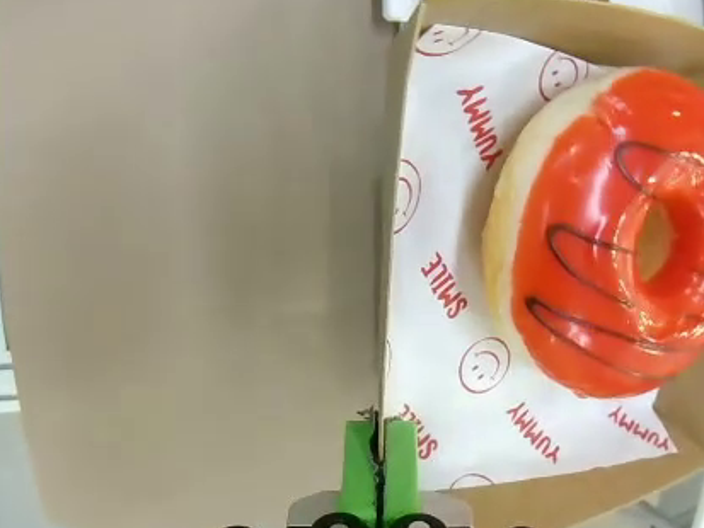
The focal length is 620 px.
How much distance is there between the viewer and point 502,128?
16.9 centimetres

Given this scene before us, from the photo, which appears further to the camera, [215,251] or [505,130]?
[215,251]

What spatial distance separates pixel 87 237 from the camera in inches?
14.44

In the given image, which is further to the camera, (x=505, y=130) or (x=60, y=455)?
(x=60, y=455)

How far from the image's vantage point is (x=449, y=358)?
0.181 meters

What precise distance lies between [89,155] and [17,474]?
115.4 cm

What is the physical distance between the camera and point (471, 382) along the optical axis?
18.5 centimetres

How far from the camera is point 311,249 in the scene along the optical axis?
415 mm

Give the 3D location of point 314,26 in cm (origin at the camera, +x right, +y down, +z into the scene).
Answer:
(-2.5, -15.8, 39.0)

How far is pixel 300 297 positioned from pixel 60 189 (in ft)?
0.575

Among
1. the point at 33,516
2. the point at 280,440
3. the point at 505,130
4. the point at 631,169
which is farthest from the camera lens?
the point at 33,516

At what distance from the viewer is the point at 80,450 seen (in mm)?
387

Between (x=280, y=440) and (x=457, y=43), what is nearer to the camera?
(x=457, y=43)

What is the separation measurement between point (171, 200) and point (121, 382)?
0.126 metres

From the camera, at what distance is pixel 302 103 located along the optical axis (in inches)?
15.62

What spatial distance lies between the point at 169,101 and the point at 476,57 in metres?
0.259

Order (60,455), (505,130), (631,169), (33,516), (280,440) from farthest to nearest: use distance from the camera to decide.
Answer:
(33,516) > (280,440) > (60,455) > (505,130) > (631,169)

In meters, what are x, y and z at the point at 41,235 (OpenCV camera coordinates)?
(-0.196, -0.019, 0.357)

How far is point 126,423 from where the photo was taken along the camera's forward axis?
39.4cm

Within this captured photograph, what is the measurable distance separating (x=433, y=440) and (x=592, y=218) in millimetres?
86

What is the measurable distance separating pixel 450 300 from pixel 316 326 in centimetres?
25.7

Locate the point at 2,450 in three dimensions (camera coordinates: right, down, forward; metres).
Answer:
(-0.780, 0.405, 1.176)

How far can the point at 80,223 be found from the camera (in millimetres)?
364
